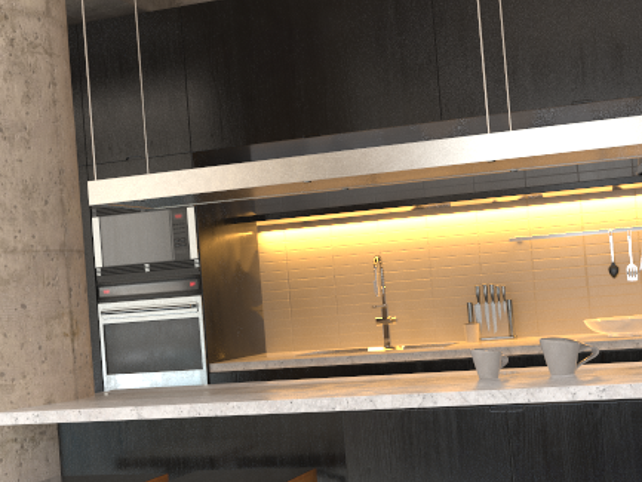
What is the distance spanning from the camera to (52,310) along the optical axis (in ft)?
16.8

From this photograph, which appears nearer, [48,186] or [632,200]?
[48,186]

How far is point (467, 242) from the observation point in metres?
8.09

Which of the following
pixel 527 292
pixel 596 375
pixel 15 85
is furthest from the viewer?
pixel 527 292

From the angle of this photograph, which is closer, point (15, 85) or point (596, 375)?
point (596, 375)

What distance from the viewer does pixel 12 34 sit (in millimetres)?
5086

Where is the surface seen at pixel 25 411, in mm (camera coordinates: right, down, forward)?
(-1084, 627, 4756)

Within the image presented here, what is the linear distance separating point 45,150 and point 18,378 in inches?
36.0

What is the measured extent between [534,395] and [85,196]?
4159 mm

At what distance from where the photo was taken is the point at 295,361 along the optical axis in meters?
7.36

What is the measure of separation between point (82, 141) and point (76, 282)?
8.55ft

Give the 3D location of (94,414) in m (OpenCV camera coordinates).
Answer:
(-0.81, 0.62, 4.66)

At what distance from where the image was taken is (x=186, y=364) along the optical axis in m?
7.53

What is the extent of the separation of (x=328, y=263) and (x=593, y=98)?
7.09 feet

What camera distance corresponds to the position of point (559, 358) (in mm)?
4656

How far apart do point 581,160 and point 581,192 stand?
9.87ft

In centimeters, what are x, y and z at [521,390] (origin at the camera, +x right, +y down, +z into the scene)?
(63, 47, 422)

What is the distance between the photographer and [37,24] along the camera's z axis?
520cm

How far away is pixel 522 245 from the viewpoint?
8.00m

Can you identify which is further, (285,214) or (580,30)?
(285,214)

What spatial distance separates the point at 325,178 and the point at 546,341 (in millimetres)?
958

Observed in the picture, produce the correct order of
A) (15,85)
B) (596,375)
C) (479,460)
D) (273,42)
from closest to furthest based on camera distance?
(479,460) → (596,375) → (15,85) → (273,42)

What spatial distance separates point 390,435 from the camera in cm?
434
